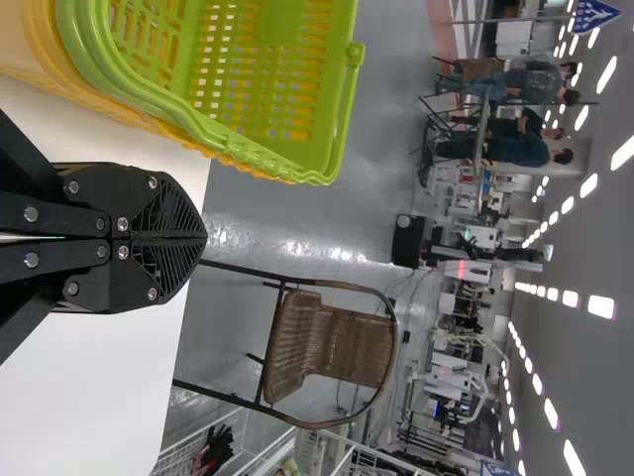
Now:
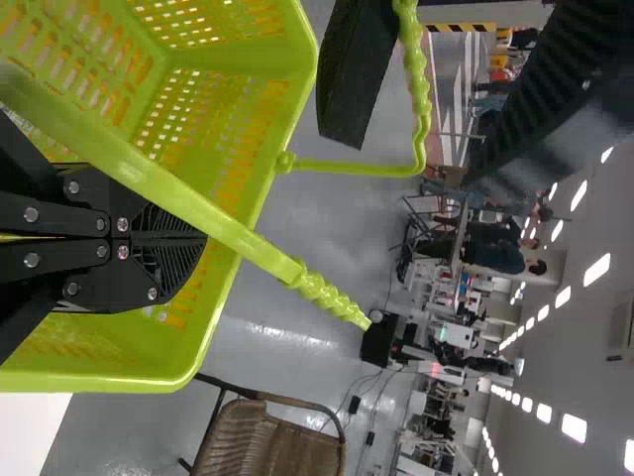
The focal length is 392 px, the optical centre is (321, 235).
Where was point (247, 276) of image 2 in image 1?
[281, 185]
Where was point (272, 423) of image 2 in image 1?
[328, 312]
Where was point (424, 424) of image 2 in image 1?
[453, 324]
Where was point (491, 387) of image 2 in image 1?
[516, 284]
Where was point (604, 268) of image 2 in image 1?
[631, 151]
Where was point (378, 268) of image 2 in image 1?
[400, 174]
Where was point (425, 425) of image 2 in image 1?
[454, 325]
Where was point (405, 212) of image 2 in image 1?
[423, 114]
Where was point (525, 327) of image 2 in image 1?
[548, 223]
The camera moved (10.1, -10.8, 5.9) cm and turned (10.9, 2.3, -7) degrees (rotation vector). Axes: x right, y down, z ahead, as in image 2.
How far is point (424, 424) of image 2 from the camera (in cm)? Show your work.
Match in image 1: (453, 324)
Lens distortion: small
With the camera's turn undone = (453, 324) rotated by (-10.9, -2.3, 7) degrees = (427, 421)
Disparity in x = 427 - 424 = 3 px, too small to triangulate
Depth ≈ 860.4 cm
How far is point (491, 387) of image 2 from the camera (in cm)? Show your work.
Match in image 1: (516, 284)
Lens distortion: small
With the camera's turn undone = (516, 284) rotated by (-10.9, -2.3, 7) degrees = (493, 384)
Disparity in y = 384 - 387 = -3 px, too small to triangulate
Depth ≈ 871.1 cm
